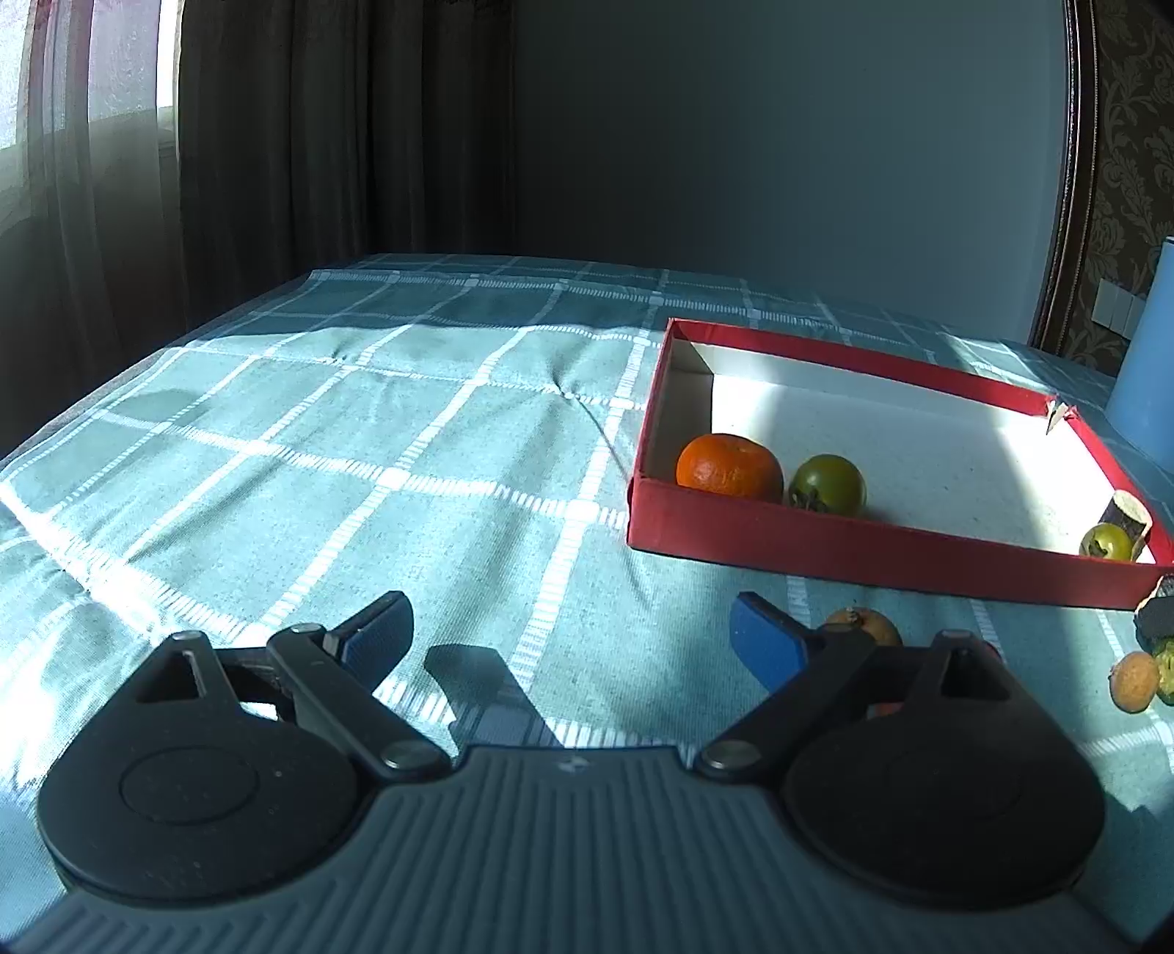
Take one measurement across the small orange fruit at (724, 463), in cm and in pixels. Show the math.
Physical span ≈ 4.2 cm
Edge pixels: (679, 455), (782, 474)
Span in the image = √((782 − 679)² + (474 − 455)²) = 105 px
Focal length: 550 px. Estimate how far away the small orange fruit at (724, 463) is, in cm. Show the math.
Depth = focal length × physical span ÷ span in the image = 550 × 4.2 ÷ 105 = 22.0 cm
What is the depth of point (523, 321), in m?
0.420
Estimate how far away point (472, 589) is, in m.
0.187
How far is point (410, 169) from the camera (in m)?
0.892
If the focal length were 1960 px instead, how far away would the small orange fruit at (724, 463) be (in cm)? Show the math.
Depth = focal length × physical span ÷ span in the image = 1960 × 4.2 ÷ 105 = 78.4 cm
